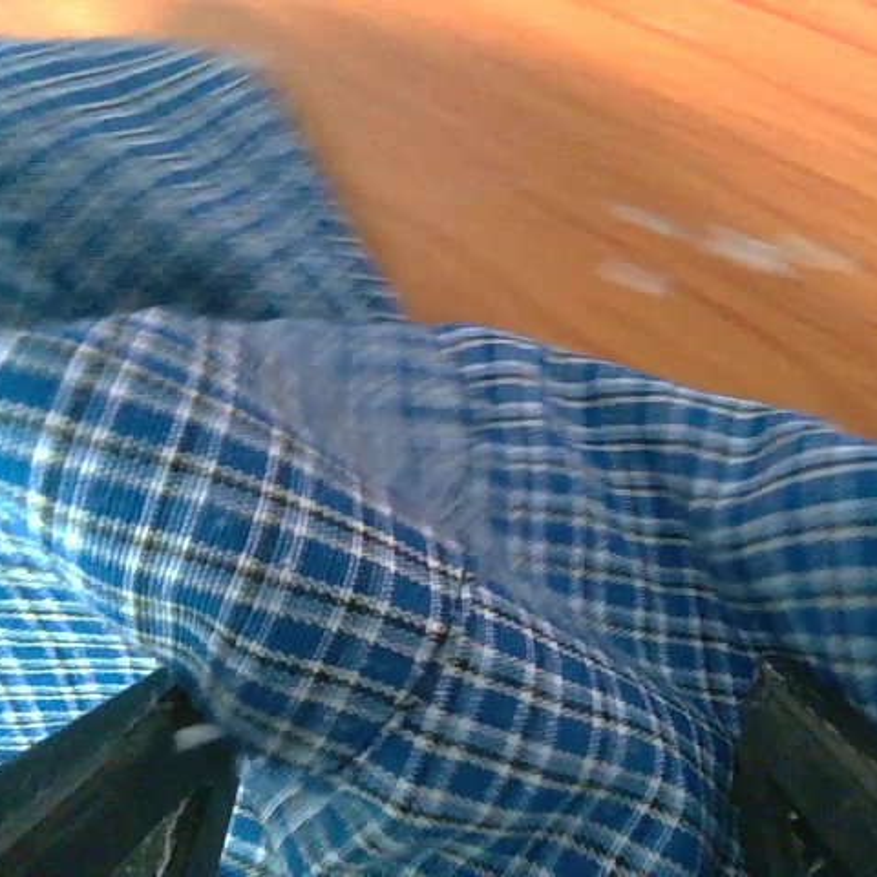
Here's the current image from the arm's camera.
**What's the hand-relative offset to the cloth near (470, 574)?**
0.3 centimetres left, 2.1 centimetres up and 0.4 centimetres back

